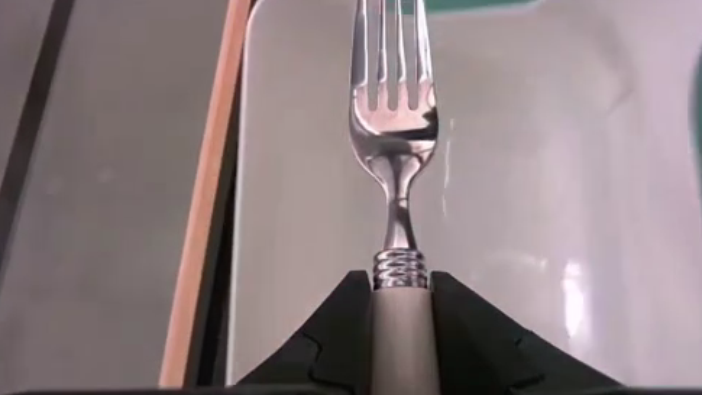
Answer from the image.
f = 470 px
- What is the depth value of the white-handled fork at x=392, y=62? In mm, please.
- 115 mm
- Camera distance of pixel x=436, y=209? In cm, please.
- 19.2 cm
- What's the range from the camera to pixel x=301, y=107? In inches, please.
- 6.7 in
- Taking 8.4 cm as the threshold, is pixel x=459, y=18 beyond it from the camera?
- Yes
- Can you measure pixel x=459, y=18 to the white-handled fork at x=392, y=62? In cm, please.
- 7.9 cm
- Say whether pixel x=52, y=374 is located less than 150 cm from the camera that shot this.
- Yes
